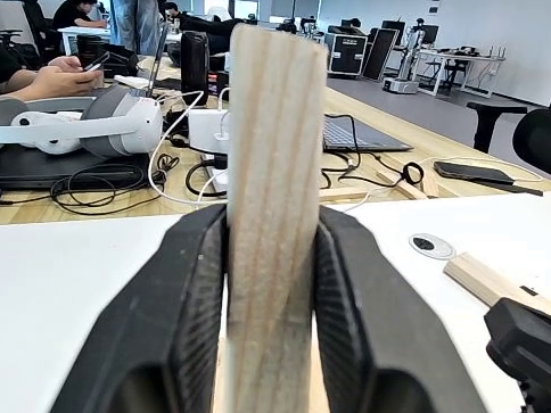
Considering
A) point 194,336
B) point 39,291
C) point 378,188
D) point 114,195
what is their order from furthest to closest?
point 378,188 > point 114,195 > point 39,291 > point 194,336

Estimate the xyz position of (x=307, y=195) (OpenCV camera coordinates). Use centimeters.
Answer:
(0.7, -0.3, 8.0)

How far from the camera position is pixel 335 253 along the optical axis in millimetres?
74

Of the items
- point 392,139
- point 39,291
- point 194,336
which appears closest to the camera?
point 194,336

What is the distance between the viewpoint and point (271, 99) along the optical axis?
0.076m

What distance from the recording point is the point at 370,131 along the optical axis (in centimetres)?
96.1

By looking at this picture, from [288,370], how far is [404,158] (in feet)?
2.613

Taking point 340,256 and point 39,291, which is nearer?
point 340,256

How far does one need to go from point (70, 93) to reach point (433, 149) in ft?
2.923

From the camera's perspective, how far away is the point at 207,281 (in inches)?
2.83

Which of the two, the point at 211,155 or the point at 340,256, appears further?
the point at 211,155

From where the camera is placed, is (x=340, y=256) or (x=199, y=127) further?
(x=199, y=127)

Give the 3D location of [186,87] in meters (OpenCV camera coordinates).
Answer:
(-0.283, -0.379, 1.085)

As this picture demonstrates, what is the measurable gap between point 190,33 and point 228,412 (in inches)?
43.85

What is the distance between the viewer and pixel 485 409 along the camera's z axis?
4.6cm

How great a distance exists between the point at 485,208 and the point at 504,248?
12.4 centimetres

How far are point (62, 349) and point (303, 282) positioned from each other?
27.1 centimetres

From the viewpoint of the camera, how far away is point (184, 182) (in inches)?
22.39

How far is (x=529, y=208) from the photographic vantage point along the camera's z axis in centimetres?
59.8

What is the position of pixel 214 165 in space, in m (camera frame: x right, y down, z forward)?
(-0.103, -0.069, 0.575)

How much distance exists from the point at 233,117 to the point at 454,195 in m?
0.665

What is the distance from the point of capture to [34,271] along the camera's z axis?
1.116 feet

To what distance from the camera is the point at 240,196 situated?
79 mm
